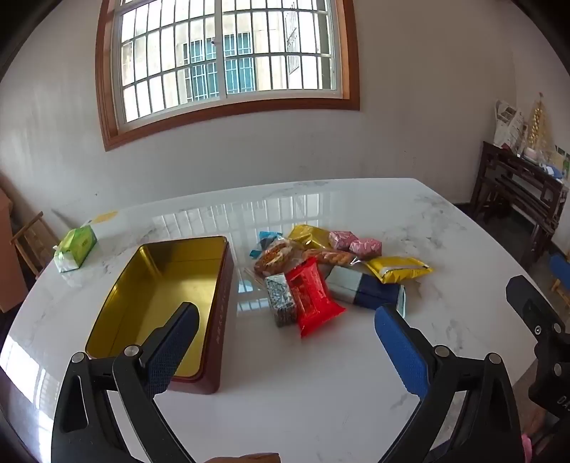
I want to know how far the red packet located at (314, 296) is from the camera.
26.6 cm.
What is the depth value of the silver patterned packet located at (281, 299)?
25.2 cm.
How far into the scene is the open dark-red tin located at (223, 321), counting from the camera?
25.4 cm.
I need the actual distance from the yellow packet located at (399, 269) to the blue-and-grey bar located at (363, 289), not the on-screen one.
6.1 cm.
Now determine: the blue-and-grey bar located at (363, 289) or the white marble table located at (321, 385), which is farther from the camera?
The blue-and-grey bar.
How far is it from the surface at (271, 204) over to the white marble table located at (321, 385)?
43.3 cm.
